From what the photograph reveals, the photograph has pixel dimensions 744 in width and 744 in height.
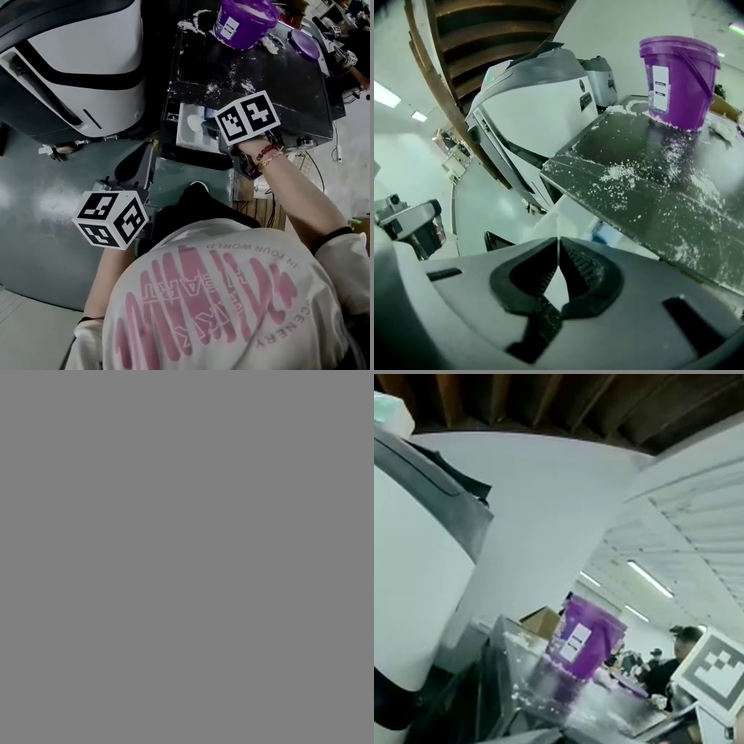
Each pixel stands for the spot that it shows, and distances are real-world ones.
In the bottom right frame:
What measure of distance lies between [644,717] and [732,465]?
5.560ft

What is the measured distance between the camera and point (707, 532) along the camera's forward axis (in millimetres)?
2506

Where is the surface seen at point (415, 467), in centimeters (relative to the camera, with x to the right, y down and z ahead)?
(-21.3, -14.8, 31.9)

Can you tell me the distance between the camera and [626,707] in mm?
443

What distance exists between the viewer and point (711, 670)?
15.8 centimetres

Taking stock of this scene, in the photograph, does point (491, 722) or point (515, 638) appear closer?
point (491, 722)

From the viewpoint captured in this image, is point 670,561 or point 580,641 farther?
point 670,561

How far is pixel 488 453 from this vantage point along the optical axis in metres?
1.56

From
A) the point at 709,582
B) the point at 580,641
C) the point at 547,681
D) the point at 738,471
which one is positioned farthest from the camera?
the point at 709,582

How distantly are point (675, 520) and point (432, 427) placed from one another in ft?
8.72

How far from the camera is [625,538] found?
3937 mm

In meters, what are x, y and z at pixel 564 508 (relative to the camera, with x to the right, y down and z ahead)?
(0.040, -0.390, 1.787)

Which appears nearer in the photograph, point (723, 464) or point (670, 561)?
point (723, 464)

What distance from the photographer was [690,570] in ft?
11.15

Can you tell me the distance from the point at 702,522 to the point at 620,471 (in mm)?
1246

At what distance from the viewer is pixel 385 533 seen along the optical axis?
281 millimetres

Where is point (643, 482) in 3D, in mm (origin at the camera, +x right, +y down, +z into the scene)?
(784, -747, 2142)

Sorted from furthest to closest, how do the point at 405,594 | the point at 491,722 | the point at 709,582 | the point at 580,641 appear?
the point at 709,582 > the point at 580,641 > the point at 405,594 > the point at 491,722

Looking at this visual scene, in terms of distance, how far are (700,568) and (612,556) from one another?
1.74 m

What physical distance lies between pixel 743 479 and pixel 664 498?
0.96 metres

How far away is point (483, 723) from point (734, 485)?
2382 mm

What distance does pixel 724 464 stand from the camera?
1.39 m

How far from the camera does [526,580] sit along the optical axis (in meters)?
1.74
